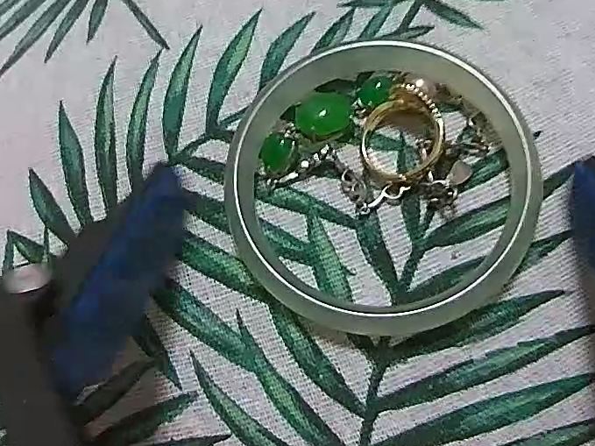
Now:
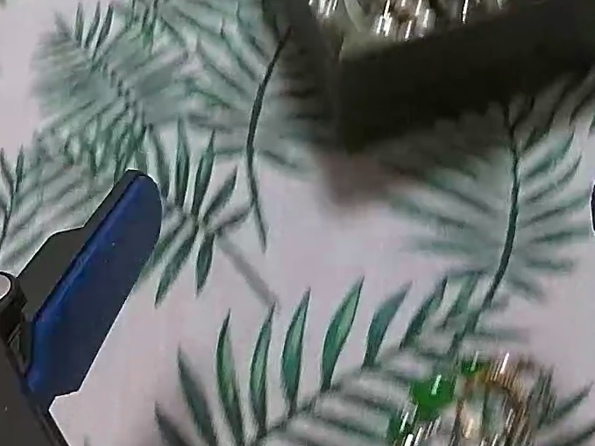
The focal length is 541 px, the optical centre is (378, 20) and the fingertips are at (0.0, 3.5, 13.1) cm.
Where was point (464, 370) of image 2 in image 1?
[370, 93]
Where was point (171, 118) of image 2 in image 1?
out of view
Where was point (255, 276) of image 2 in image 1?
[147, 20]
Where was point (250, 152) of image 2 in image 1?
out of view
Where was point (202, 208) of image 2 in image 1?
out of view
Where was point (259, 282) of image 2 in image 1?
[150, 25]
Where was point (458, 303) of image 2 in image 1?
[368, 30]
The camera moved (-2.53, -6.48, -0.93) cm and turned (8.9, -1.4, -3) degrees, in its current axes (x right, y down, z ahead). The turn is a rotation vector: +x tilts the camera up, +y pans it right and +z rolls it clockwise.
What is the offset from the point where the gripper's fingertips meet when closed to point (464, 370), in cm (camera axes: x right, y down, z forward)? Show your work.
In image 1: (370, 93)
Lens distortion: too large to triangulate
Depth by eye ≈ 13.7 cm
Right of the camera ≈ 2.6 cm
Down from the camera ≈ 10.6 cm
From the fingertips = (right, down, depth) − fingertips = (2.6, 10.6, 13.7) − (0.0, 3.5, 13.1) = (2.6, 7.1, 0.6) cm
Between the fingers? no
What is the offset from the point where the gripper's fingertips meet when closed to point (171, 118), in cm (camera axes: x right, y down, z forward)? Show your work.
In image 1: out of view, so can't triangulate
Depth by eye ≈ 20.5 cm
Right of the camera ≈ -8.4 cm
Down from the camera ≈ 4.0 cm
From the fingertips = (right, down, depth) − fingertips = (-8.4, 4.0, 20.5) − (0.0, 3.5, 13.1) = (-8.4, 0.5, 7.4) cm
Between the fingers? no
